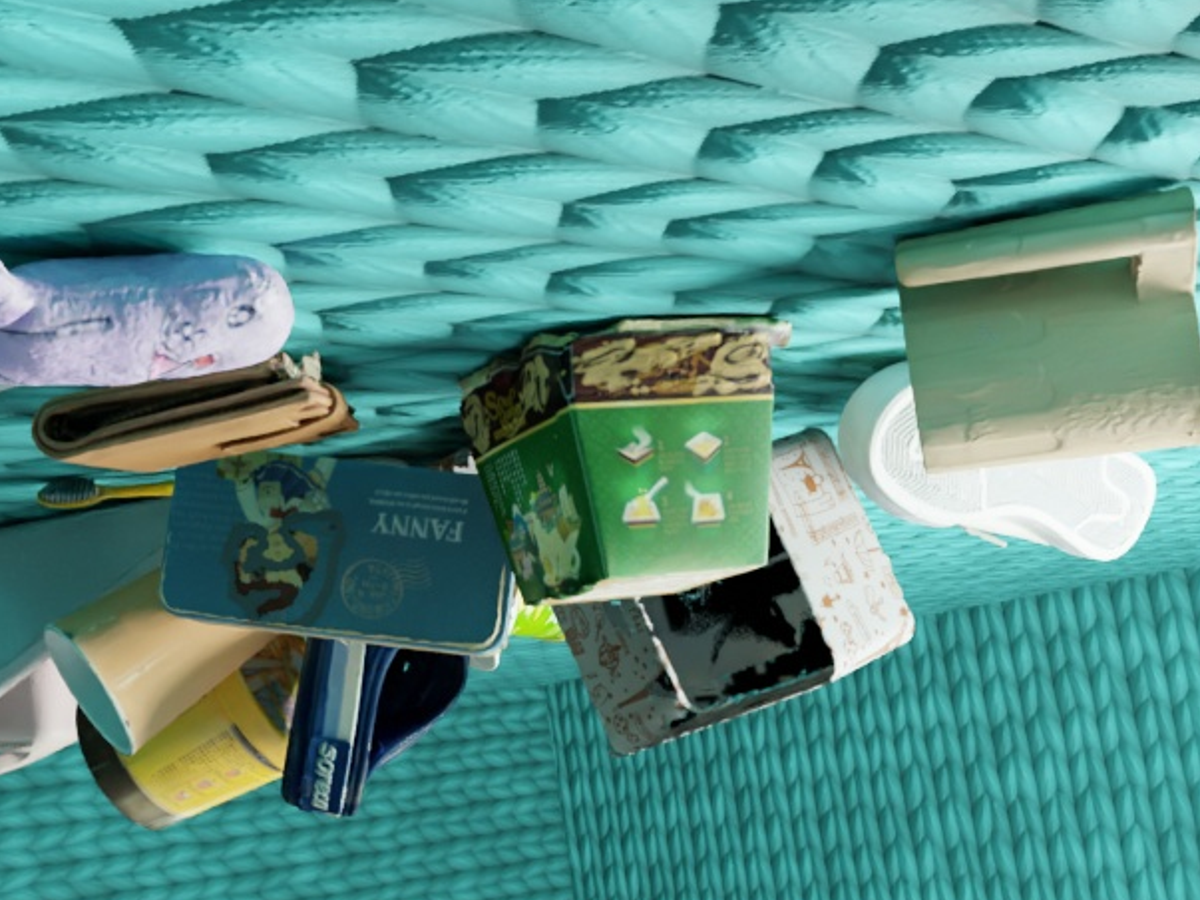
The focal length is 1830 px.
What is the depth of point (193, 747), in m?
0.987
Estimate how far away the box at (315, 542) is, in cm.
87.6
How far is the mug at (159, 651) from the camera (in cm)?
94.4
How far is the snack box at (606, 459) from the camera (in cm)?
78.3
